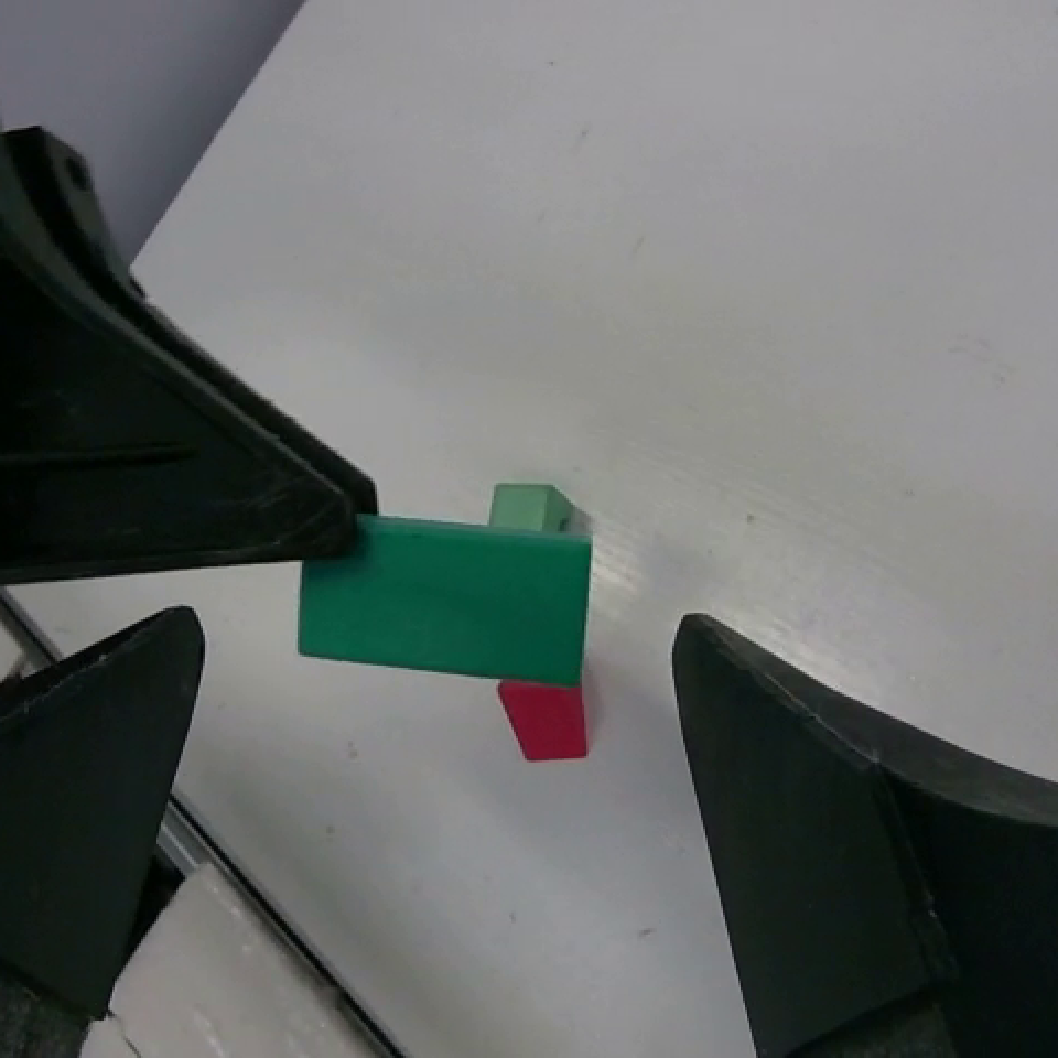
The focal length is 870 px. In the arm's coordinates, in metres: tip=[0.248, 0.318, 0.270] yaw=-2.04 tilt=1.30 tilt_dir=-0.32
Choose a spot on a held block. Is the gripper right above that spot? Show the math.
Held block: pixel (448, 598)
Where the gripper would land: (516, 672)
Offset right in the image ~ -0.011 m
Offset up in the image ~ 0.015 m
Image right, in the arm's axes = (cos(yaw), sin(yaw)) = (cos(-2.04), sin(-2.04)) = (-0.452, -0.892)
Image up, in the arm's axes = (-sin(yaw), cos(yaw)) = (0.892, -0.452)
Move = offset right * image right + offset up * image up = -0.011 * (-0.452, -0.892) + 0.015 * (0.892, -0.452) = (0.018, 0.003) m
New position = tip + move = (0.248, 0.318) + (0.018, 0.003) = (0.266, 0.321) m
Length of the move = sqrt(0.018**2 + 0.003**2) = 0.018 m
Lined up (within 0.02 m)? 0.018 < 0.02, so yes
